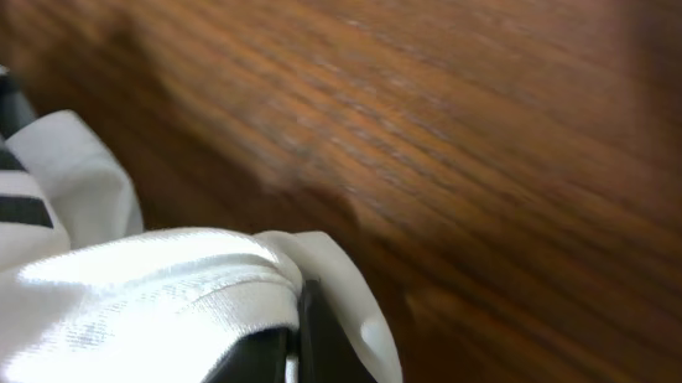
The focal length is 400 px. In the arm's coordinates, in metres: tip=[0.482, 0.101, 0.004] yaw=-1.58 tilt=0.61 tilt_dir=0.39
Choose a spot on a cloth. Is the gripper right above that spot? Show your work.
Cloth: at (62, 300)
Where the gripper would land: (306, 302)
Gap right in the picture ≈ -0.053 m
Gap up in the picture ≈ 0.003 m
Picture right, in the arm's axes = (cos(yaw), sin(yaw)) = (cos(-1.58), sin(-1.58)) = (-0.009, -1.000)
Picture up, in the arm's axes = (-sin(yaw), cos(yaw)) = (1.000, -0.009)
Move = gap right × picture right + gap up × picture up = -0.053 × (-0.009, -1.000) + 0.003 × (1.000, -0.009) = (0.003, 0.053) m
Target = tip + move = (0.482, 0.101) + (0.003, 0.053) = (0.485, 0.154) m
Length of the move = √(0.003² + 0.053²) = 0.053 m
Lined up (within 0.02 m)? 0.053 ≥ 0.02, so no
